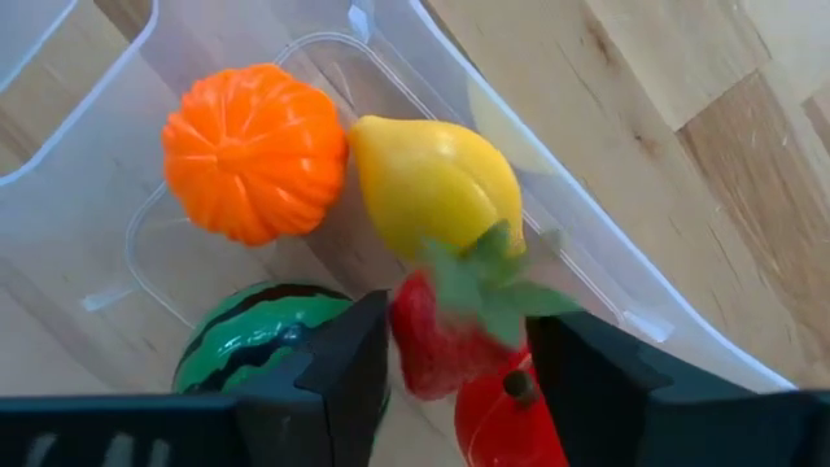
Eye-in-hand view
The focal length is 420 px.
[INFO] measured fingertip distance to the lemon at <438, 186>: 0.032 meters
